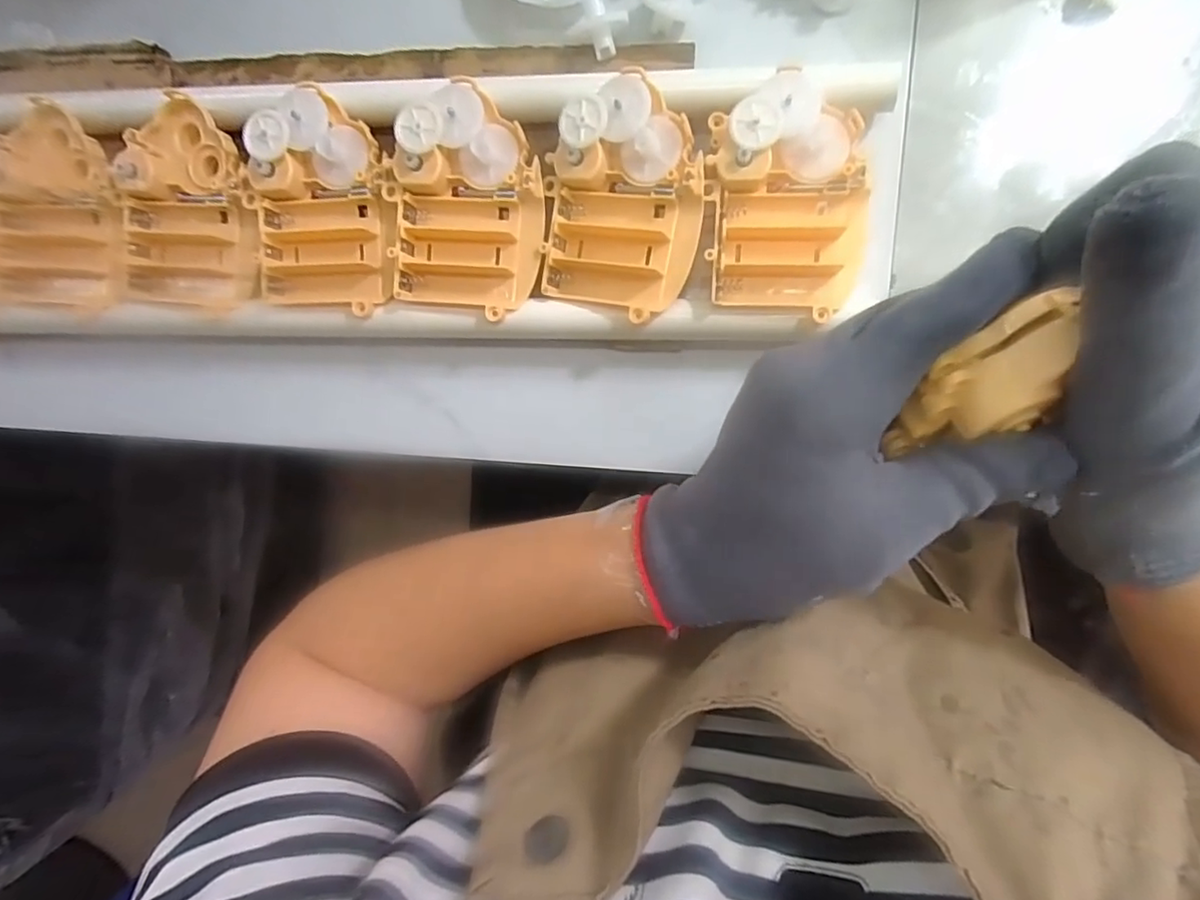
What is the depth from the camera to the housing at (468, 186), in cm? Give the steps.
Edges: (467, 78), (467, 306)
True size parallel to the image plane ~ 10.6 cm
Size in the image = 306 - 78 = 228 px
Focal length ~ 600 px
Distance = focal length * true size / size in the image = 600 * 10.6 / 228 = 27.9 cm
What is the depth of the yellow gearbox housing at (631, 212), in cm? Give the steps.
Edges: (644, 72), (631, 323)
True size parallel to the image plane ~ 11.4 cm
Size in the image = sqrt((644 - 631)**2 + (323 - 72)**2) = 251 px
Distance = focal length * true size / size in the image = 600 * 11.4 / 251 = 27.3 cm
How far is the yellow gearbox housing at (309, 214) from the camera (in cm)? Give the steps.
Edges: (307, 84), (335, 305)
True size parallel to the image plane ~ 10.7 cm
Size in the image = sqrt((335 - 307)**2 + (305 - 84)**2) = 223 px
Distance = focal length * true size / size in the image = 600 * 10.7 / 223 = 28.8 cm
